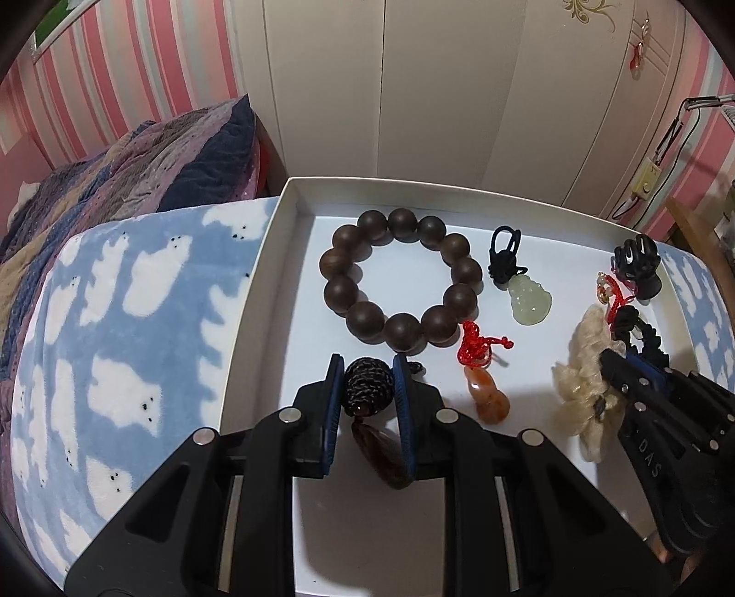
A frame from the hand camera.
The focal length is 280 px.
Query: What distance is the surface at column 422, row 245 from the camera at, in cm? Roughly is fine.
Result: approx. 18 cm
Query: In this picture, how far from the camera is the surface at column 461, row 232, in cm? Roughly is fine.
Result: approx. 19 cm
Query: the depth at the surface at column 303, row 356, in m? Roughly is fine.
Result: approx. 0.14 m
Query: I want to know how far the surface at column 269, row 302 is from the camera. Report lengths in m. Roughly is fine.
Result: approx. 0.14 m
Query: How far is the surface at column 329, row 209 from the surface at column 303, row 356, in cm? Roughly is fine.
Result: approx. 10 cm
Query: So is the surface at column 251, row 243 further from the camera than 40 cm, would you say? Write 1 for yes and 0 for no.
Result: 0
